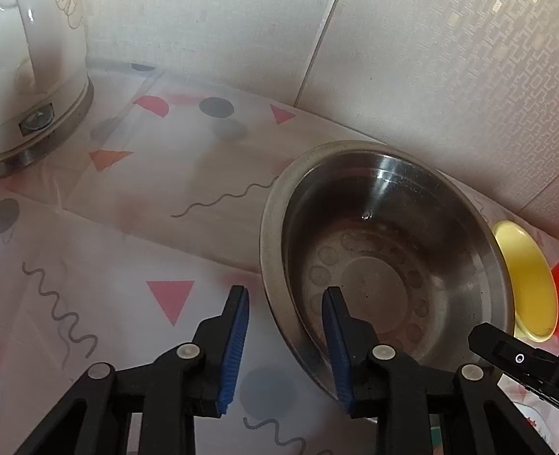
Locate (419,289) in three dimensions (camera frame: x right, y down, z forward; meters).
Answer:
(0.104, 0.047, 0.202)

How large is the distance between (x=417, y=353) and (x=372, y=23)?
0.855 ft

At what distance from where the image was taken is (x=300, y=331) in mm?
112

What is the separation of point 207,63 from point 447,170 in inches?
11.93

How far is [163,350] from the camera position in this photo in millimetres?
138

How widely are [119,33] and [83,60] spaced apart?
2.58 inches

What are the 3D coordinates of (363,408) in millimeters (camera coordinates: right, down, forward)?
(22, 48, 66)

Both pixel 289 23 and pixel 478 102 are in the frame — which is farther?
pixel 478 102

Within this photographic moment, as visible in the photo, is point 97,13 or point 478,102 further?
point 478,102

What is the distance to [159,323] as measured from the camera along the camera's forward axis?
14.5 cm

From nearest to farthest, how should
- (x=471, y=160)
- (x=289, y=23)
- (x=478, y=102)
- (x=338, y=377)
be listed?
(x=338, y=377)
(x=289, y=23)
(x=478, y=102)
(x=471, y=160)

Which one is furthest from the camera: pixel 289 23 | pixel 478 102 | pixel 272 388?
pixel 478 102

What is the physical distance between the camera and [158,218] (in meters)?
0.176

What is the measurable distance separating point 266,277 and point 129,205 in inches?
4.36

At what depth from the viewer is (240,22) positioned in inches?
8.45

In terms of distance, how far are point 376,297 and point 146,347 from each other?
146mm

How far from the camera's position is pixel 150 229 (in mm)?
171

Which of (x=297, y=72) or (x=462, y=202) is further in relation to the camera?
(x=297, y=72)

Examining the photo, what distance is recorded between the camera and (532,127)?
246mm

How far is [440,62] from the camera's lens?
0.718ft

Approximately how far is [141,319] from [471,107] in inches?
13.55

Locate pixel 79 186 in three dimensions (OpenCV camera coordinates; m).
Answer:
(-0.137, -0.027, 0.170)

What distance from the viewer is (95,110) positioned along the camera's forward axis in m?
0.208
